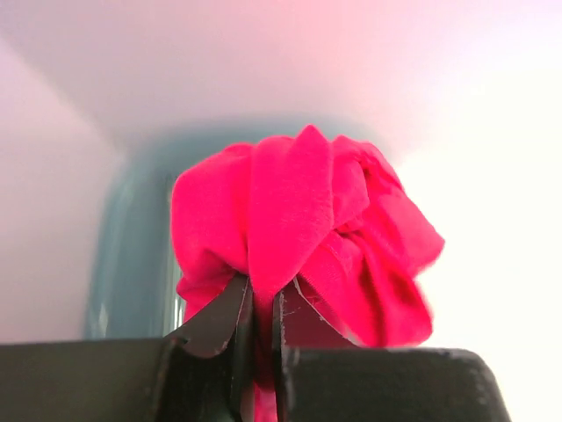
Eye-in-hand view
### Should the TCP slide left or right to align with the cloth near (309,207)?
For the cloth near (309,207), it's right.

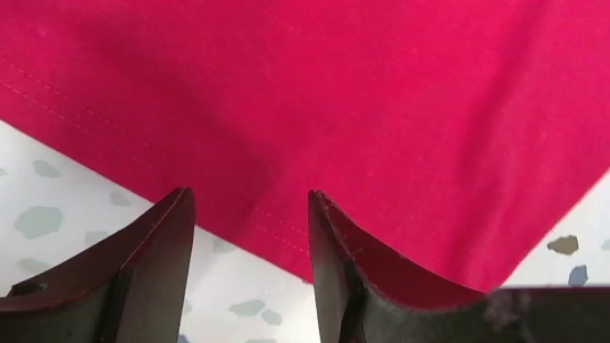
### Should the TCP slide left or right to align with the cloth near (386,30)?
For the cloth near (386,30), it's right.

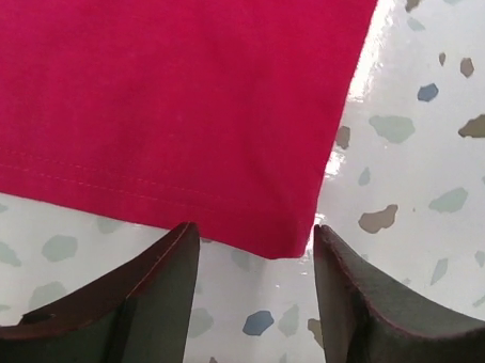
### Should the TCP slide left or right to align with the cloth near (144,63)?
For the cloth near (144,63), it's left.

